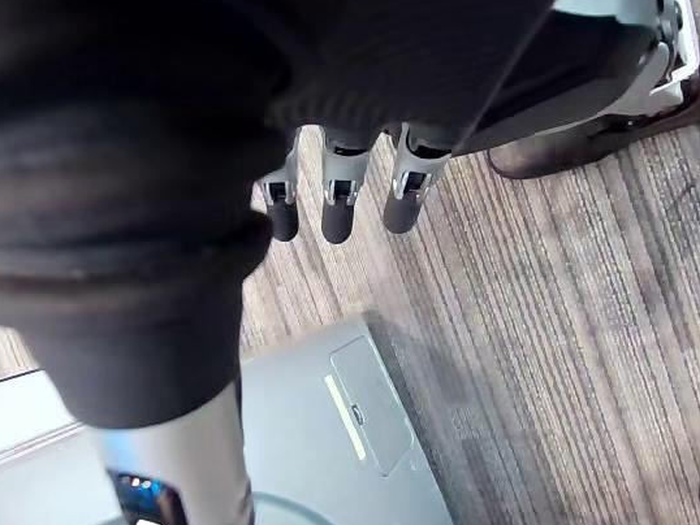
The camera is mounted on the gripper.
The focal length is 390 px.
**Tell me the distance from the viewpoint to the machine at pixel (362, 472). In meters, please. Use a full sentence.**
Relative to the camera, the machine at pixel (362, 472) sits at a depth of 0.385 m.

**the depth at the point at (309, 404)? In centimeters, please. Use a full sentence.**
Looking through the camera, the point at (309, 404) is about 36.3 cm away.

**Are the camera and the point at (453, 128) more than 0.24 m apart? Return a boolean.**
False

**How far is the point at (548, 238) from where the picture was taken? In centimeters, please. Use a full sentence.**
The point at (548, 238) has a depth from the camera of 40.4 cm.

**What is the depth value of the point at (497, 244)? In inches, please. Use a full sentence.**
Along the camera's viewing axis, the point at (497, 244) is 16.8 in out.

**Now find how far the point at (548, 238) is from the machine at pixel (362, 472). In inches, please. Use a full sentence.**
From the machine at pixel (362, 472) to the point at (548, 238) it is 11.9 in.

